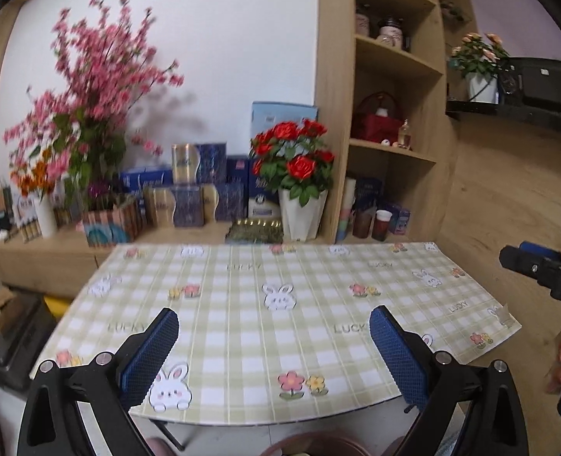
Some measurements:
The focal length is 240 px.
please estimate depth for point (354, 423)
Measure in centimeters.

~60.7 centimeters

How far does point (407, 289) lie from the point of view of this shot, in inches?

~23.0 inches

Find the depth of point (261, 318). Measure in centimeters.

~46.7 centimeters

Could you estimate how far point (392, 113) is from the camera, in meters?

~0.976 meters

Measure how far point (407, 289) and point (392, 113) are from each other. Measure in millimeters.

~851 millimeters

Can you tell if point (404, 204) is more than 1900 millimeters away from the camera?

Nope

